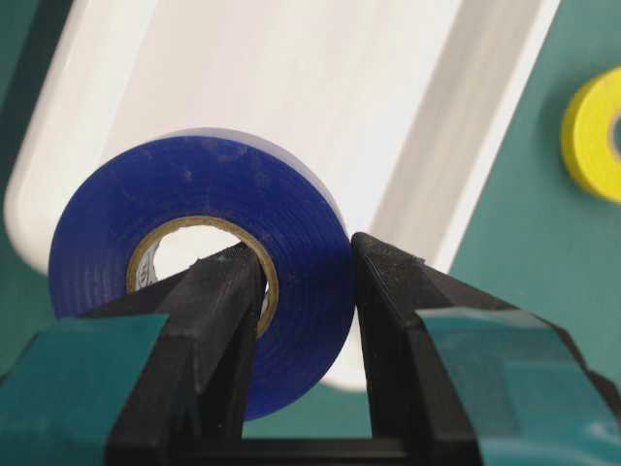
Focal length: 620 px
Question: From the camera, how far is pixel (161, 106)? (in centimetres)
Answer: 35.0 centimetres.

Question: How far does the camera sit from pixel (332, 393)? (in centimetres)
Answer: 36.7 centimetres.

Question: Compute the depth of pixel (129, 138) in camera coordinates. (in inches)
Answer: 13.8 inches.

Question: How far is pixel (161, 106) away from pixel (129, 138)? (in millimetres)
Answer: 26 millimetres.

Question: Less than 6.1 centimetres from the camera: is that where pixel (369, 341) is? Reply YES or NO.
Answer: NO.

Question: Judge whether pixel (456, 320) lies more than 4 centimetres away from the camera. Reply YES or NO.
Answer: YES.

